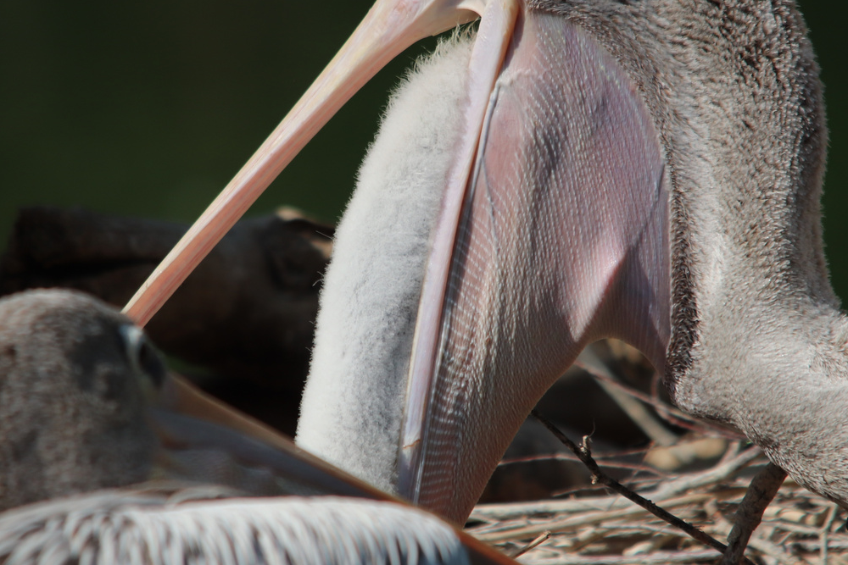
Operator: Teleop here, how wide is the dark log at (x=214, y=297) so I can set the jaws?
(a) 0.05m
(b) 0.36m
(c) 0.19m
(d) 0.10m
Robot: (d) 0.10m
